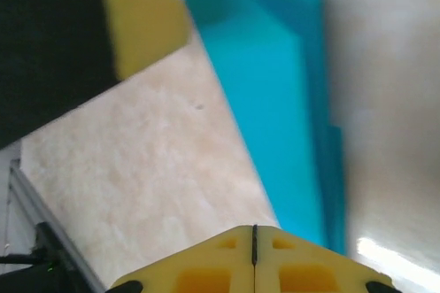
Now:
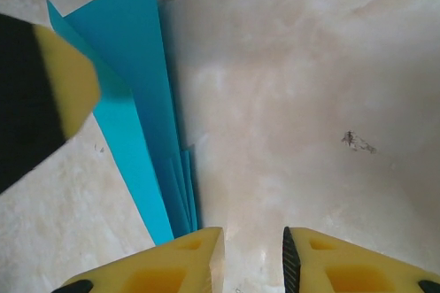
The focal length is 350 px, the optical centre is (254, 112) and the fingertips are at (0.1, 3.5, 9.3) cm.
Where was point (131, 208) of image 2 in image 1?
[237, 179]
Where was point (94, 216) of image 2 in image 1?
[183, 178]
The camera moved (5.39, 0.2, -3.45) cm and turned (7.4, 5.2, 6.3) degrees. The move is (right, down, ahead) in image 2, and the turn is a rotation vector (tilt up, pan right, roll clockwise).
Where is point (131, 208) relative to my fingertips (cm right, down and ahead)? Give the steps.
In image 1: (237, 179)
Lens distortion: small
Without the rotation = (237, 179) rotated by (-7.4, -5.2, -6.3) degrees = (214, 231)
Parallax in x = 214 − 131 = 83 px
Pixels from centre = 214 − 254 = -40 px
Depth = (focal length × move right − pixels from centre × move ahead) ÷ parallax = (350 × 5.39 − (-40) × (-3.45)) ÷ 83 = (1886.5 − 138) ÷ 83 = 1748.5 ÷ 83 = 21.1 cm
Right of the camera = (x − centre x) × depth ÷ focal length = (131 − 254) × 21.1 ÷ 350 = -7.4 cm
Down from the camera = (y − centre y) × depth ÷ focal length = (208 − 112) × 21.1 ÷ 350 = 5.8 cm
Offset = (right, down, depth) − fingertips = (-7.4, 5.8, 21.1) − (0.1, 3.5, 9.3) = (-7.5, 2.3, 11.8) cm
Between the fingers? no
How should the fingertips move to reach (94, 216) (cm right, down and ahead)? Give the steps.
In image 1: (183, 178)
Lens distortion: small
Without the rotation = (183, 178) rotated by (-7.4, -5.2, -6.3) degrees = (157, 238)
Parallax in x = 157 − 94 = 63 px
Pixels from centre = 157 − 254 = -97 px
Depth = (focal length × move right − pixels from centre × move ahead) ÷ parallax = (350 × 5.39 − (-97) × (-3.45)) ÷ 63 = (1886.5 − 334.65) ÷ 63 = 1551.85 ÷ 63 = 24.6 cm
Right of the camera ≈ -11.4 cm
Down from the camera ≈ 7.3 cm
Offset = (right, down, depth) − fingertips = (-11.4, 7.3, 24.6) − (0.1, 3.5, 9.3) = (-11.5, 3.8, 15.3) cm
Between the fingers? no
